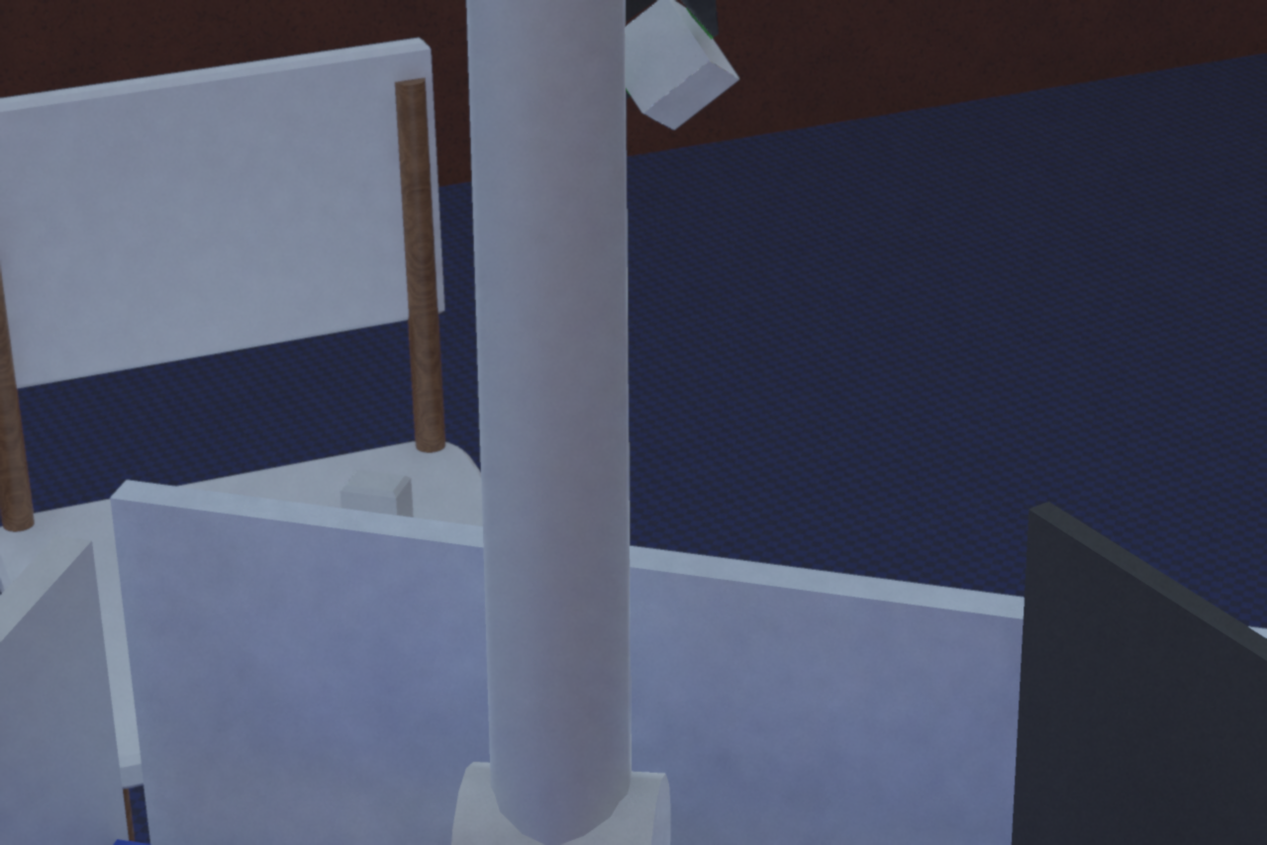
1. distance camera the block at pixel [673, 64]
Around 1.56m
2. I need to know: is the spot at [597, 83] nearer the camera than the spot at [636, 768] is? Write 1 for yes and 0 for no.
1
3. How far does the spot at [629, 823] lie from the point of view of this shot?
Around 1.28m
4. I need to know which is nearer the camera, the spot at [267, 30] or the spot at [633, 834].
The spot at [633, 834]
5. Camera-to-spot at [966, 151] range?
Around 4.46m
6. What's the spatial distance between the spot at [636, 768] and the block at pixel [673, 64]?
Around 0.38m
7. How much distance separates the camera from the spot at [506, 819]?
Around 1.28m
